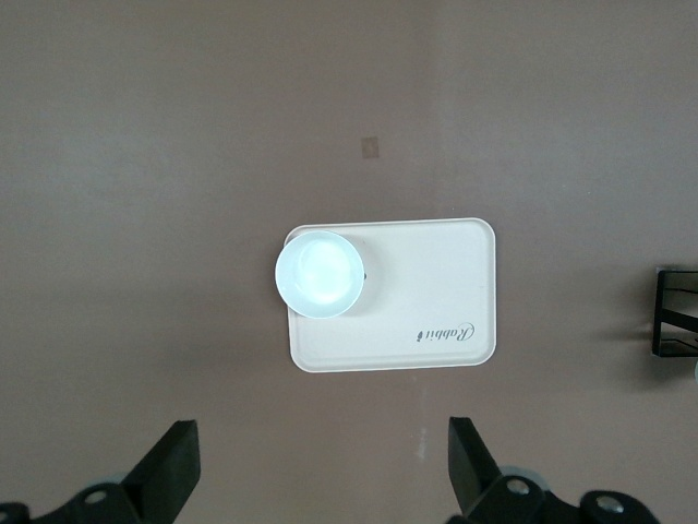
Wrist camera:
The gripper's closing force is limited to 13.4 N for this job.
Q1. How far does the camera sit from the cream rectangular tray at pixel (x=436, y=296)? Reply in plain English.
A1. Looks like 62.5 centimeters.

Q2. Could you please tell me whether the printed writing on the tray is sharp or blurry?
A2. Sharp enough to read

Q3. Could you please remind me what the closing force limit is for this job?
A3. The closing force limit is 13.4 N.

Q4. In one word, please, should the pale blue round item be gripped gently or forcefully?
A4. Gently

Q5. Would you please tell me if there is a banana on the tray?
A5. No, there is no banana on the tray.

